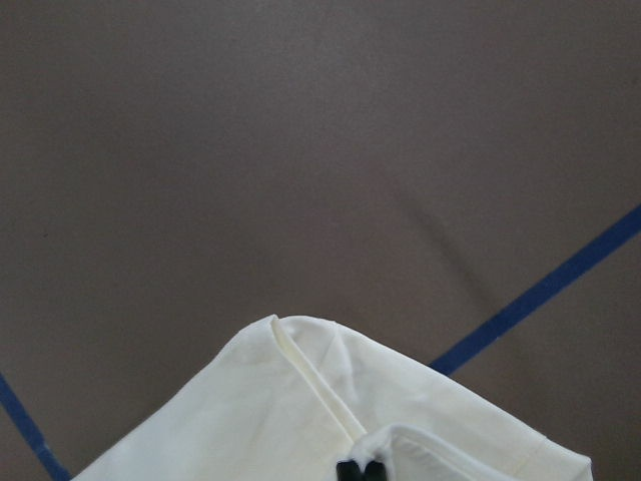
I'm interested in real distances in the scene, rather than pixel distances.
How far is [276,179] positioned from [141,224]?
8.0cm

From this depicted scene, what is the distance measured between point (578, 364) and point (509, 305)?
0.042 metres

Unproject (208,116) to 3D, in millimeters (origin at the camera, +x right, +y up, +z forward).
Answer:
(-62, 67, 253)

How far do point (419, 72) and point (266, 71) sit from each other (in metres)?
0.081

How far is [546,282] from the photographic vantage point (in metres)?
0.226

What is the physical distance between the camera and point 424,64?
238mm

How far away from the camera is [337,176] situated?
24.2 centimetres

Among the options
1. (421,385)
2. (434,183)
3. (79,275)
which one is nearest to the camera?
(421,385)

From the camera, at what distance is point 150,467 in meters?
0.243

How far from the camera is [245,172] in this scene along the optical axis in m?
0.249

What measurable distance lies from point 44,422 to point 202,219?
0.477 feet

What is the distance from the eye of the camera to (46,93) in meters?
0.266

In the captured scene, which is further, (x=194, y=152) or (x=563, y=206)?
(x=194, y=152)

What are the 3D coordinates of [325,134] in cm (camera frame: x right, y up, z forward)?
(0.2, 5.5, 24.4)

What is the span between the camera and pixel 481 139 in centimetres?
23.3

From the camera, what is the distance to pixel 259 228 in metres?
0.247

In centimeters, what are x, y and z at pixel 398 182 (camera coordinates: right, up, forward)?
(3.9, 2.9, 23.8)

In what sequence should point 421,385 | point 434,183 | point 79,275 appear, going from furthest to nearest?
point 79,275 → point 434,183 → point 421,385

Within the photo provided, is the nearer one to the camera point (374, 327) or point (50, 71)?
point (374, 327)

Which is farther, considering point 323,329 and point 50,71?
point 50,71

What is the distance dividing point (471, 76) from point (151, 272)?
19.8 centimetres

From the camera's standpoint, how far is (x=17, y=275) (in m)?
0.265

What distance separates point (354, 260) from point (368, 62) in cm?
10.3
